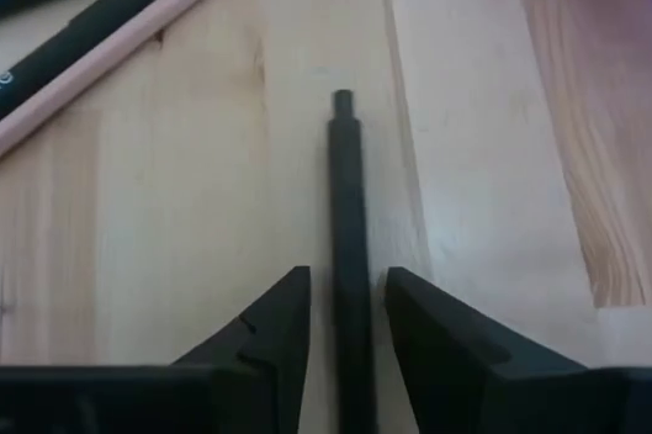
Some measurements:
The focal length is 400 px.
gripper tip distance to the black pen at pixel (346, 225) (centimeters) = 1.8
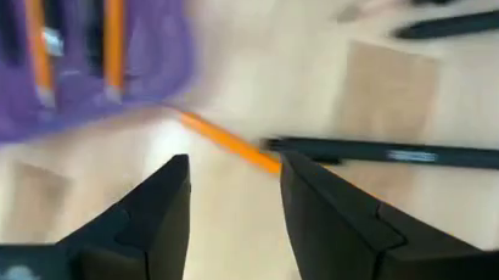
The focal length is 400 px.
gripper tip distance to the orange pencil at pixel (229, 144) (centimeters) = 10.1
